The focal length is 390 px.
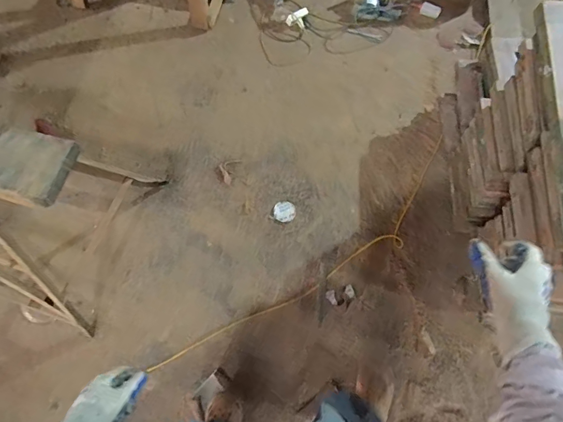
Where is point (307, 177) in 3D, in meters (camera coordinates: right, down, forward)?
(0.109, -0.139, 1.624)

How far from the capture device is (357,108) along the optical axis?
1760mm

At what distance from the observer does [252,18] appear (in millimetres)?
1891

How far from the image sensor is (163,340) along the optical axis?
141.3 centimetres

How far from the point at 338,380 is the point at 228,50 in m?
1.52

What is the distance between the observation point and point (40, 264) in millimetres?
1515

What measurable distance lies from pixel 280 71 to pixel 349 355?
49.47 inches

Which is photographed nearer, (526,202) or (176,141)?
(526,202)

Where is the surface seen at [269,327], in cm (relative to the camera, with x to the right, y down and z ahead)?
(-4.2, 42.8, 142.9)

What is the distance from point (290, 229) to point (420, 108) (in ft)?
2.70

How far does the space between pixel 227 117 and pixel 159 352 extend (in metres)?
0.99

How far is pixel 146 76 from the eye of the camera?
177.8 centimetres

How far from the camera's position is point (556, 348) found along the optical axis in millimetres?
395

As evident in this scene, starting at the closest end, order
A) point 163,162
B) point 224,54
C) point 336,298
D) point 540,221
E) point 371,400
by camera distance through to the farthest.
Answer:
point 540,221
point 371,400
point 336,298
point 163,162
point 224,54

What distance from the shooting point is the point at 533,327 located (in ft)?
1.33

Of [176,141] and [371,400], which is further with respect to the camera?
[176,141]

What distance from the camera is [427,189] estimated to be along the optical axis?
63.80 inches

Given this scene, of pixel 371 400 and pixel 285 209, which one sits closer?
pixel 371 400

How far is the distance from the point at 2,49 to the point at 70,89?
14.97 inches

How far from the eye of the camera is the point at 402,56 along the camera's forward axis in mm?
1866

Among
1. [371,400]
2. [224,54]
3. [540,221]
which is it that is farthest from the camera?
[224,54]

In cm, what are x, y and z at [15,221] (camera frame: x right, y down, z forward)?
(-100.9, 3.8, 149.0)

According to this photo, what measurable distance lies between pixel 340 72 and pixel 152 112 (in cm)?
87.7
